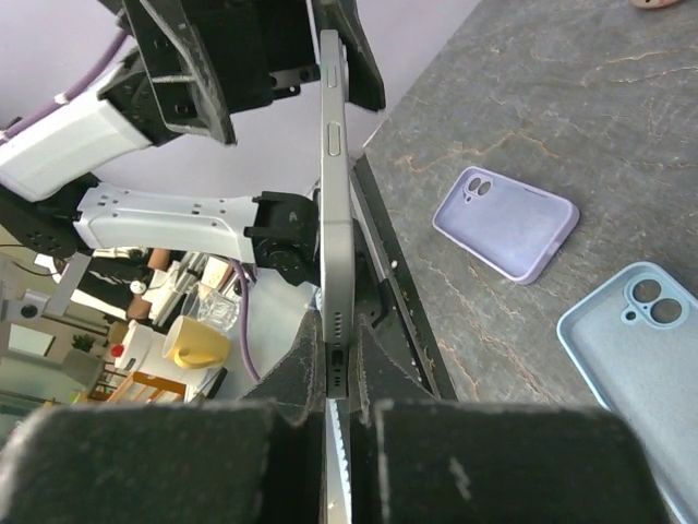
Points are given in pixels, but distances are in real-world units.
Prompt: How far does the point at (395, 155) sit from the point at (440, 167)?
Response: My estimate is 11.7 centimeters.

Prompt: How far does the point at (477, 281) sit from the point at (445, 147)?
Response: My estimate is 20.3 centimeters.

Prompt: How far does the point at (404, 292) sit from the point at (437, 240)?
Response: My estimate is 6.7 centimeters.

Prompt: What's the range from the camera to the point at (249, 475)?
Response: Looks like 3.1 centimeters.

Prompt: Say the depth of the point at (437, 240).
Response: Maybe 45.6 centimeters.

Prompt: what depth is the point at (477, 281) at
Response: The camera is 38.7 centimeters from the point at (477, 281).

